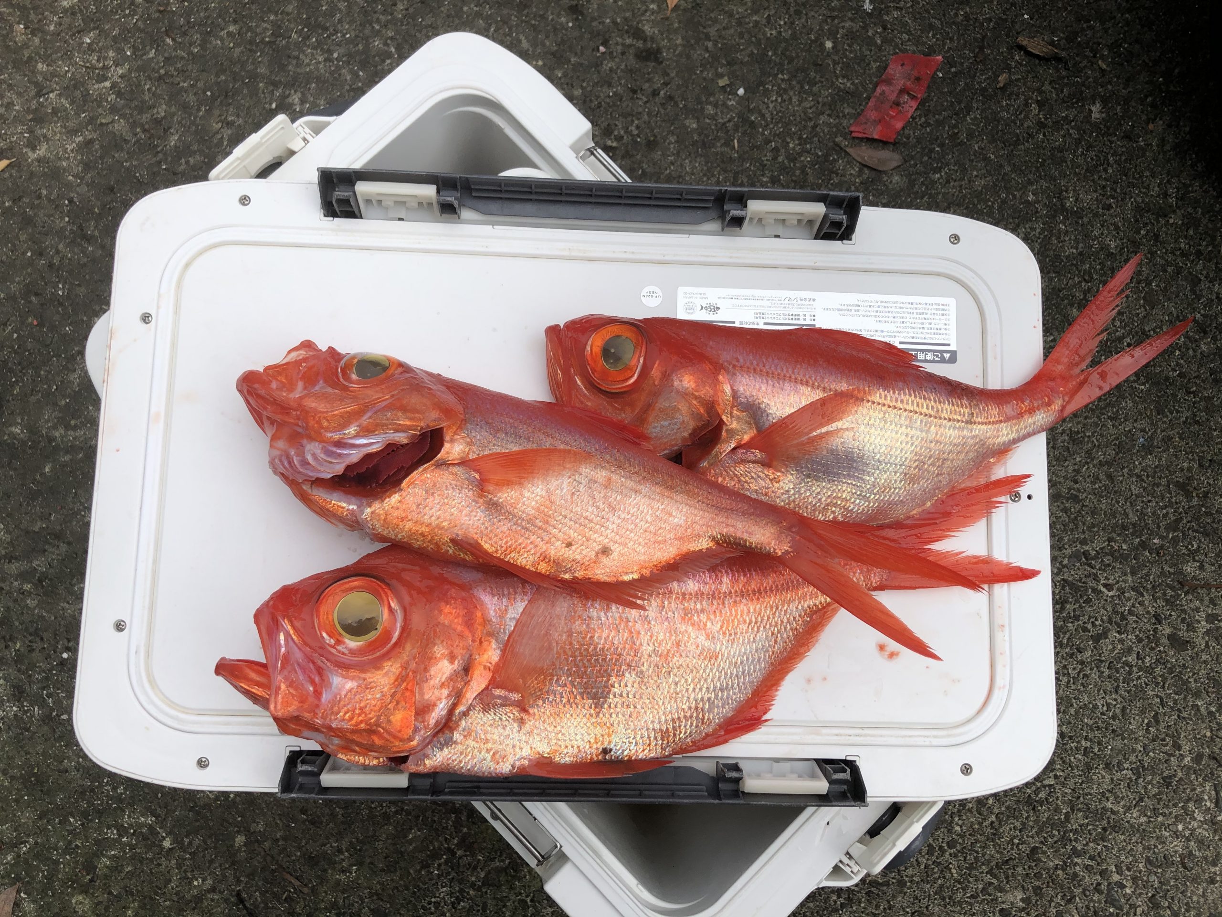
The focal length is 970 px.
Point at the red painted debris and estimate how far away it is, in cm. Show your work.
Position in the image: (895, 97)
Edge pixels: (867, 137), (924, 58)
Span in the image = √((924 − 867)² + (137 − 58)²) = 97 px
Real span ≈ 7.9 cm
Depth = focal length × real span ÷ span in the image = 970 × 7.9 ÷ 97 = 79.0 cm
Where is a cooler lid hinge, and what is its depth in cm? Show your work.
Position in the image: (589, 201)
Edge pixels: (318, 186), (857, 215)
Span in the image = √((857 − 318)² + (215 − 186)²) = 540 px
Real span ≈ 31.7 cm
Depth = focal length × real span ÷ span in the image = 970 × 31.7 ÷ 540 = 56.9 cm
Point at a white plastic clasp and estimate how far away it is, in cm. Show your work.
Position in the image: (263, 149)
Edge pixels: (209, 180), (304, 129)
Span in the image = √((304 − 209)² + (180 − 129)²) = 108 px
Real span ≈ 6.7 cm
Depth = focal length × real span ÷ span in the image = 970 × 6.7 ÷ 108 = 60.2 cm
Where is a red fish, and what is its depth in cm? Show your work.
Position in the image: (540, 658)
Edge pixels: (223, 676), (1029, 572)
Span in the image = √((1029 − 223)² + (676 − 572)²) = 813 px
Real span ≈ 41.1 cm
Depth = focal length × real span ÷ span in the image = 970 × 41.1 ÷ 813 = 49.0 cm
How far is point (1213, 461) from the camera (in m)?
0.77
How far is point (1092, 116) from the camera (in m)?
0.79
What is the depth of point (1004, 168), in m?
0.79
